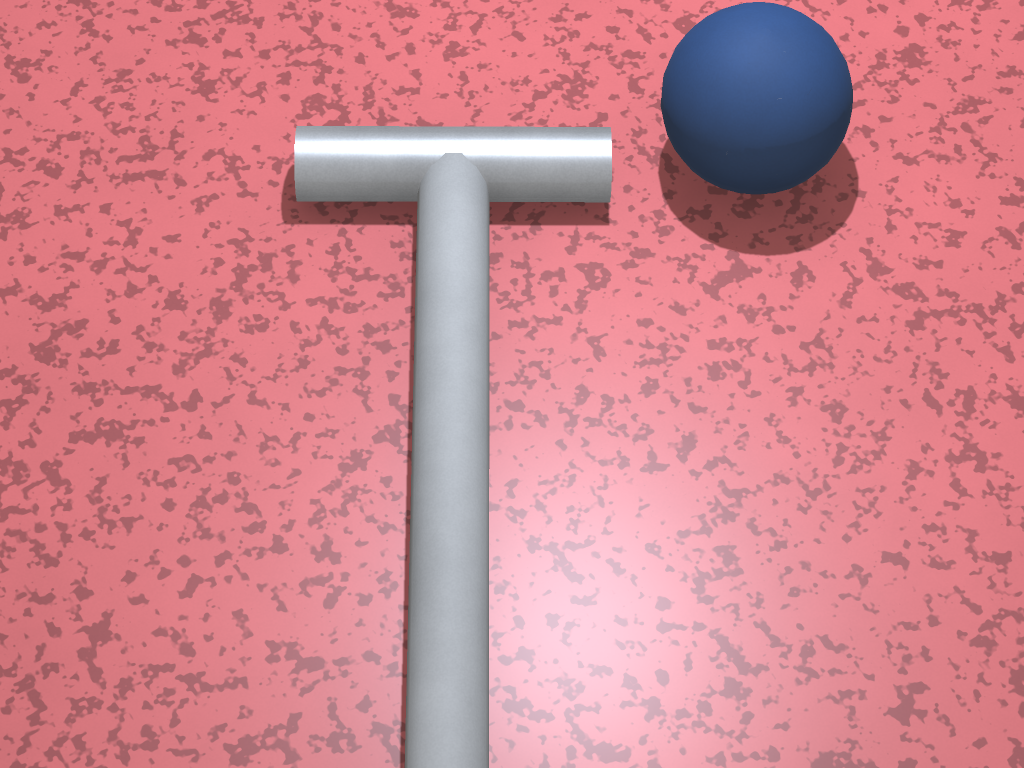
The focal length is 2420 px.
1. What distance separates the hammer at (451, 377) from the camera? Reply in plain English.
The distance from the camera to the hammer at (451, 377) is 782 mm.
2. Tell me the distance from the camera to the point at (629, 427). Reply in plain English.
Seen from the camera, the point at (629, 427) lies at a depth of 802 mm.
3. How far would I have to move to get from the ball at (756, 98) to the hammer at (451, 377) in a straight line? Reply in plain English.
A string stretched from the ball at (756, 98) to the hammer at (451, 377) would measure 141 mm.
